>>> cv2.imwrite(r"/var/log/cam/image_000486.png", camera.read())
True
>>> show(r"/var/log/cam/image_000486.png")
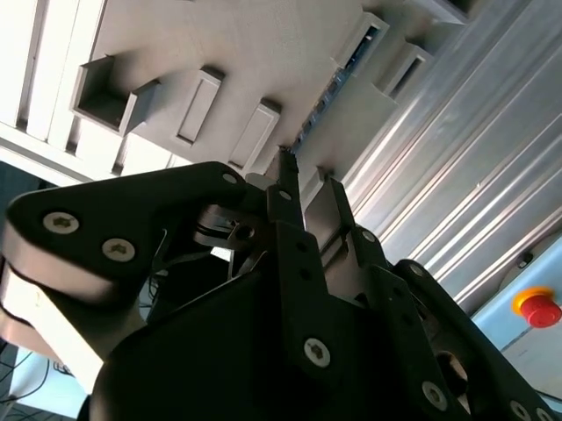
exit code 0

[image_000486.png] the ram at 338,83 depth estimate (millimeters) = 233
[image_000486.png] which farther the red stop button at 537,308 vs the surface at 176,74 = red stop button at 537,308
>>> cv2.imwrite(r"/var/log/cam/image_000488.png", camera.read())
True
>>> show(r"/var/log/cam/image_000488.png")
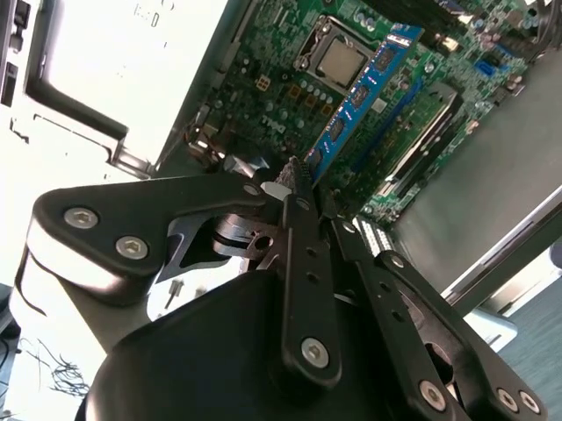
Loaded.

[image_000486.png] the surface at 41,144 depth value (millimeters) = 287
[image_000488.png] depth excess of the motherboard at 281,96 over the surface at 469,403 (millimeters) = 256
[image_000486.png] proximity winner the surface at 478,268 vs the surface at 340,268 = surface at 340,268
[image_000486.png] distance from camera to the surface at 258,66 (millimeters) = 244
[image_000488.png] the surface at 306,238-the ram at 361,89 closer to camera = surface at 306,238
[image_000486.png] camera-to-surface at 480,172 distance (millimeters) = 288
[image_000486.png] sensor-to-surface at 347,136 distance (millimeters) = 270
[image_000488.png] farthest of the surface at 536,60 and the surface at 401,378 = surface at 536,60
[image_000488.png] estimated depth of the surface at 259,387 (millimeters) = 62
